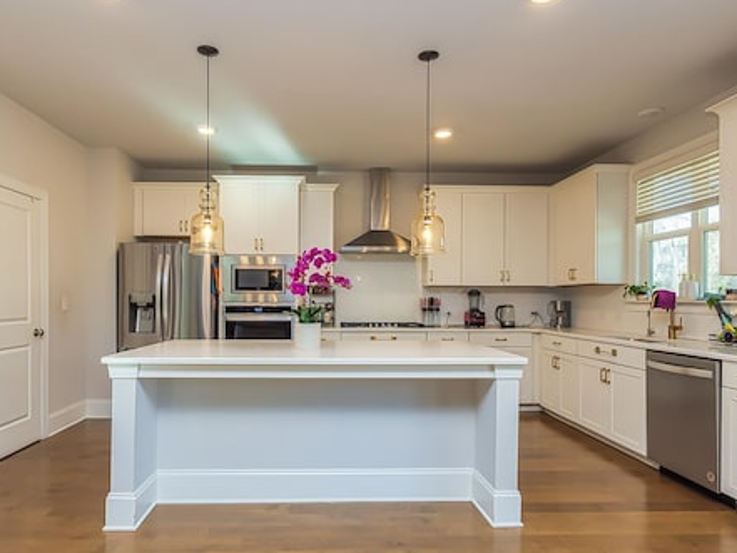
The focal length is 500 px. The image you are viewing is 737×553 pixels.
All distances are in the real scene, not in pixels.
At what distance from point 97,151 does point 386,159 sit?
9.42 ft

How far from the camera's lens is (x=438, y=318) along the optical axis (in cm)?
575

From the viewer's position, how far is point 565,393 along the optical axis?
473 centimetres

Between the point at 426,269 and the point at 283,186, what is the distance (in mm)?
1792

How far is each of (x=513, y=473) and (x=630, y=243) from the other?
3025 millimetres

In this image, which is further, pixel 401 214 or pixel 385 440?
pixel 401 214

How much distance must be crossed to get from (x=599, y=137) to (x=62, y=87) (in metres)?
4.41

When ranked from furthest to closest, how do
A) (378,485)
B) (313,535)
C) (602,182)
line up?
(602,182) > (378,485) > (313,535)

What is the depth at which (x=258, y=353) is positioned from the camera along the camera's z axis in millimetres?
2611

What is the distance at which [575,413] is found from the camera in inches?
179

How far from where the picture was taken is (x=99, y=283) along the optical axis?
4709 millimetres

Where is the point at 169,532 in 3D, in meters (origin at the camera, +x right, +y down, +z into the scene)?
(-1.00, 1.28, 2.39)

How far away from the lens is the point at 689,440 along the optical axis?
3.13 meters

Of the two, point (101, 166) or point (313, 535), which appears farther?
point (101, 166)

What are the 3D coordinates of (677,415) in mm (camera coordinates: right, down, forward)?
(1959, 888, 3238)

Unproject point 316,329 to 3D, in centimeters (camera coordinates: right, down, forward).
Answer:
(-31, 32, 291)

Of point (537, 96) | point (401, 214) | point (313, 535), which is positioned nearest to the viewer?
point (313, 535)

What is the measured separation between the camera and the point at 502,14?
261 centimetres

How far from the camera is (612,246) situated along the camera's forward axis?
4.77m

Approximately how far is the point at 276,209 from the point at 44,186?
6.64ft

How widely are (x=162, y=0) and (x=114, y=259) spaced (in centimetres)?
299

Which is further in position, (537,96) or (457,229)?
(457,229)

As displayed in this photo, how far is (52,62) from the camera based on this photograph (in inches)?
119
